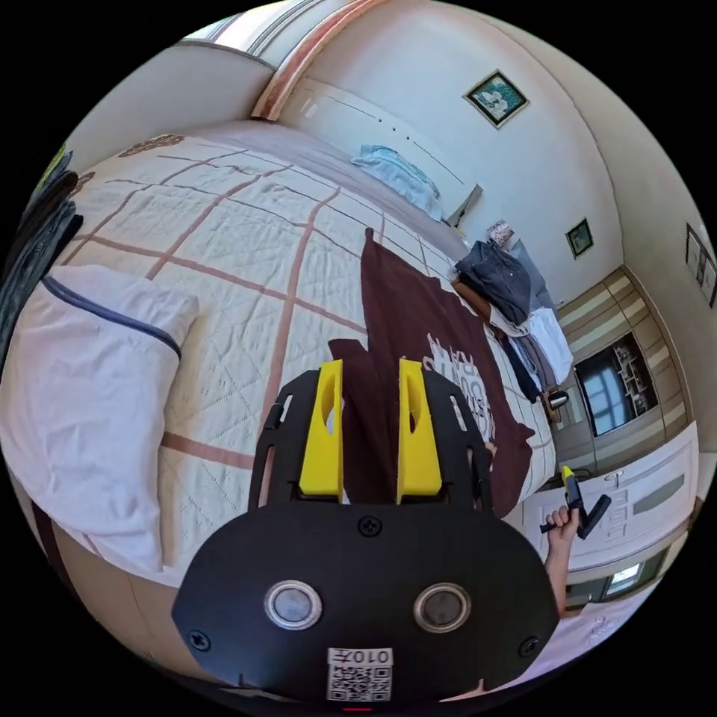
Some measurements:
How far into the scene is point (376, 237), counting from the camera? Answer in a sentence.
The distance from the camera to point (376, 237) comes out to 49.4 cm.
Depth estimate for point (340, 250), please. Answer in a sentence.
The range from the camera to point (340, 250) is 36.3 cm.
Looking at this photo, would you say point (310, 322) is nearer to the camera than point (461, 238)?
yes
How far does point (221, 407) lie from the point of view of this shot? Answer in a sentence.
In this image, the depth of point (221, 407) is roughly 15.4 cm.
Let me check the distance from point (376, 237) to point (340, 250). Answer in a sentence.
Point (340, 250) lies at a distance from point (376, 237) of about 19.5 cm.
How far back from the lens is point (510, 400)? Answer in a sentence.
The camera is separated from point (510, 400) by 53.3 cm.
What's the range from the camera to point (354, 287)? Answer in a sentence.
Point (354, 287) has a depth from the camera of 33.3 cm.
